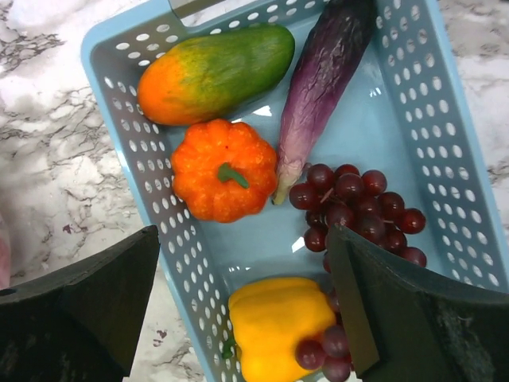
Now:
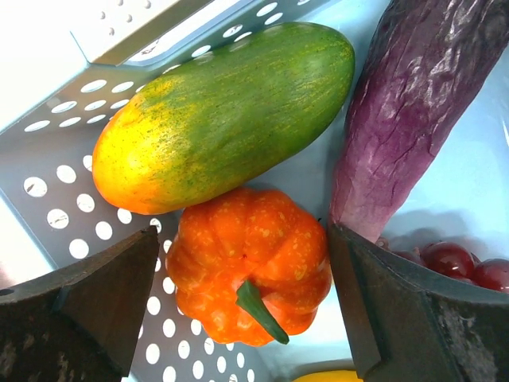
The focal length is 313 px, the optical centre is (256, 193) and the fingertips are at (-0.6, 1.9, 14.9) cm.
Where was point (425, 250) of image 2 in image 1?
[334, 168]
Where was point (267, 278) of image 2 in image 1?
[238, 161]
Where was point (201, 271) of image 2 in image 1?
[197, 155]
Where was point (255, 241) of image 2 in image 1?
[234, 137]
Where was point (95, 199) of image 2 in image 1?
[134, 108]
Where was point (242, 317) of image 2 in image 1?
[219, 189]
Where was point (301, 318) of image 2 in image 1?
[257, 193]
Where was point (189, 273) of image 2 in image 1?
[189, 156]
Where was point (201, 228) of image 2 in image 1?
[201, 128]
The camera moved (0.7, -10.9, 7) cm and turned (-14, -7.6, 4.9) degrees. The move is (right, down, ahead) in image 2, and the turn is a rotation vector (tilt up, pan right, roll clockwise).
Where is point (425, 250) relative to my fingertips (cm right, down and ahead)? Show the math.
In image 1: (334, 168)
Lens distortion: small
Without the rotation = (334, 168) rotated by (14, 7.6, -4.9) degrees = (380, 75)
Parallax in y = 75 - 250 = -175 px
Pixels from centre = 75 - 193 = -118 px
Depth = (focal length * move down - pixels from centre * move ahead) / parallax = (313 * (-10.9) - (-118) * 7) / (-175) = (-3411.7 - (-826)) / (-175) = -2585.7 / (-175) = 14.8 cm
Right of the camera = (x - centre x) * depth / focal length = (425 - 256) * 14.8 / 313 = 8.0 cm
Down from the camera = (y - centre y) * depth / focal length = (250 - 193) * 14.8 / 313 = 2.7 cm
Offset = (right, down, depth) - fingertips = (8.0, 2.7, 14.8) - (-0.6, 1.9, 14.9) = (8.6, 0.8, -0.1) cm
Between the fingers? no
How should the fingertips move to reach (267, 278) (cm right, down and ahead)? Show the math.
In image 1: (238, 161)
Lens distortion: small
Without the rotation = (238, 161) rotated by (14, 7.6, -4.9) degrees = (274, 80)
Parallax in y = 80 - 278 = -198 px
Pixels from centre = 80 - 193 = -113 px
Depth = (focal length * move down - pixels from centre * move ahead) / parallax = (313 * (-10.9) - (-113) * 7) / (-198) = (-3411.7 - (-791)) / (-198) = -2620.7 / (-198) = 13.2 cm
Right of the camera = (x - centre x) * depth / focal length = (267 - 256) * 13.2 / 313 = 0.5 cm
Down from the camera = (y - centre y) * depth / focal length = (278 - 193) * 13.2 / 313 = 3.6 cm
Offset = (right, down, depth) - fingertips = (0.5, 3.6, 13.2) - (-0.6, 1.9, 14.9) = (1.1, 1.7, -1.7) cm
Between the fingers? yes
